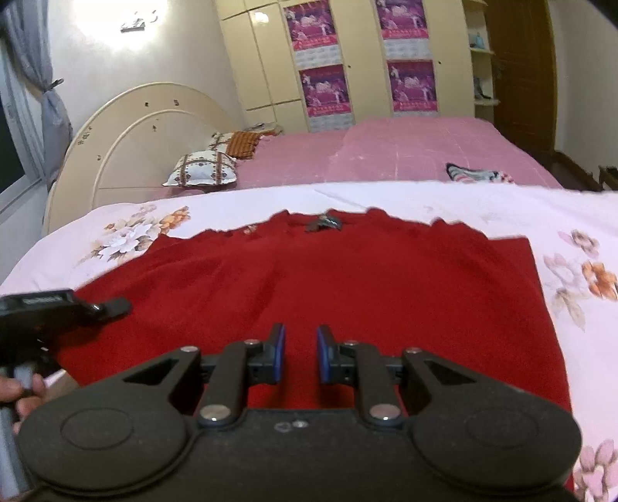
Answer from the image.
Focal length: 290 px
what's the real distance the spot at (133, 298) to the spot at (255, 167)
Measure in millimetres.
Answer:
1388 mm
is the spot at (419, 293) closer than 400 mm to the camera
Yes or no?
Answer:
yes
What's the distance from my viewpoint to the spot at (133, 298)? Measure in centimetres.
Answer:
24.7 cm
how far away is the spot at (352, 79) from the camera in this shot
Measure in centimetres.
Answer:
200.6 cm
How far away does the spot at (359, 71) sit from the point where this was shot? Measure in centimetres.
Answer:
194.4 cm
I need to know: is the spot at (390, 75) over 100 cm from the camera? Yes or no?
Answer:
yes
